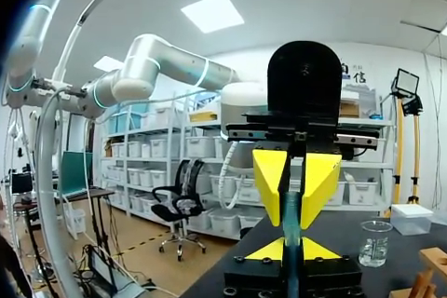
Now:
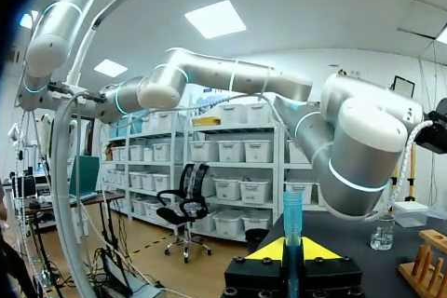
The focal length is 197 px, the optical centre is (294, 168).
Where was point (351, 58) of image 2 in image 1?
[353, 51]
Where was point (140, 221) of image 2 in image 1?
[138, 217]
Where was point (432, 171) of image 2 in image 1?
[437, 170]
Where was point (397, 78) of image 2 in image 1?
[400, 71]
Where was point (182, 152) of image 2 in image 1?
[178, 148]
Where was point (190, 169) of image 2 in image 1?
[186, 166]
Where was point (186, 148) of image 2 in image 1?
[183, 144]
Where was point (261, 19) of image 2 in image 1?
[259, 11]
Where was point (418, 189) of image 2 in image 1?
[422, 188]
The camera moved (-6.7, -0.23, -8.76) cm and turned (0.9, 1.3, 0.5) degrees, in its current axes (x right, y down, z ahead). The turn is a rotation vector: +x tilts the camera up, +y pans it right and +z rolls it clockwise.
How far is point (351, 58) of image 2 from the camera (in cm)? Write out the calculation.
Match in image 1: (353, 51)
Lens distortion: too large to triangulate
Depth ≈ 237.8 cm
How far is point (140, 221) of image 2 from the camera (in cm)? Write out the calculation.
Match in image 1: (138, 217)
Lens distortion: too large to triangulate
Depth ≈ 239.2 cm
